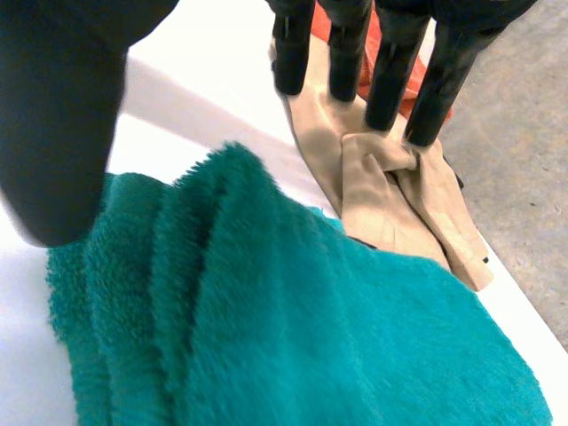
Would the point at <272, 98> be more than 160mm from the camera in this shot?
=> yes
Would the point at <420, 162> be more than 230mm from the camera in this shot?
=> yes
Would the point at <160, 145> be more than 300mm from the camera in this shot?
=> no
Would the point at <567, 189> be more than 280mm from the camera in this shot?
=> yes
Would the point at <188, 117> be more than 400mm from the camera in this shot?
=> no
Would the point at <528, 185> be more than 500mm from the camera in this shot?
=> yes
